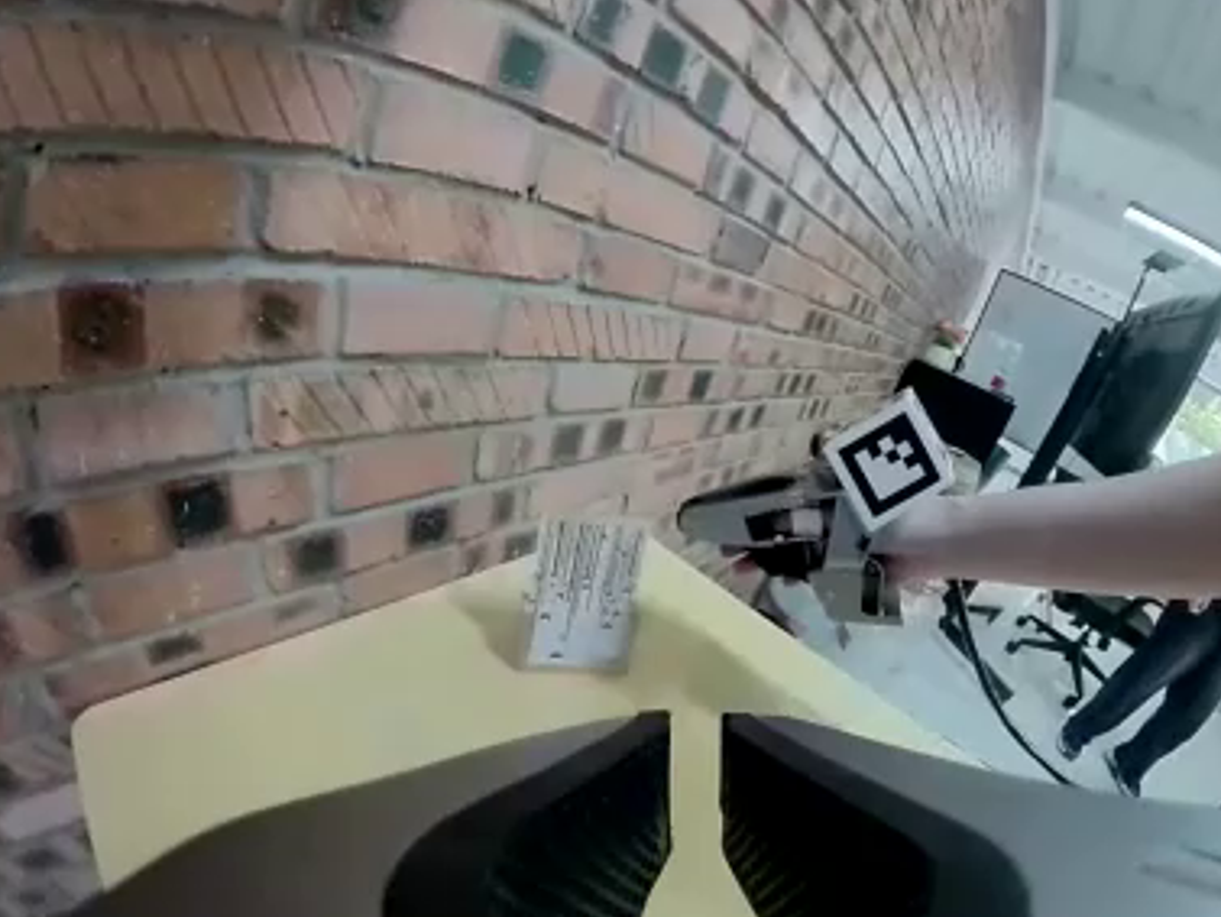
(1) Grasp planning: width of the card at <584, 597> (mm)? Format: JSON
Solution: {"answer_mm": 84}
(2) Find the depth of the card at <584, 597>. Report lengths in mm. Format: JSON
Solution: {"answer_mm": 399}
